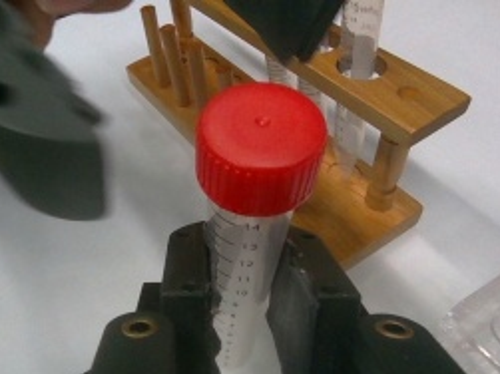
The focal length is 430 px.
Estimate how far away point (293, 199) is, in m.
0.06
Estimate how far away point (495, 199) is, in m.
0.25
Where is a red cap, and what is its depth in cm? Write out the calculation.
Position in the image: (261, 134)
Opposite edges: (260, 84), (260, 215)
Span in pixels = 215 - 84 = 131 px
Real span: about 1.8 cm
Depth = focal length * real span / span in pixels = 430 * 1.8 / 131 = 5.9 cm
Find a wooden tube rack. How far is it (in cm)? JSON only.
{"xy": [359, 213], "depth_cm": 23.7}
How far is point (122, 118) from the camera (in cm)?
33.9
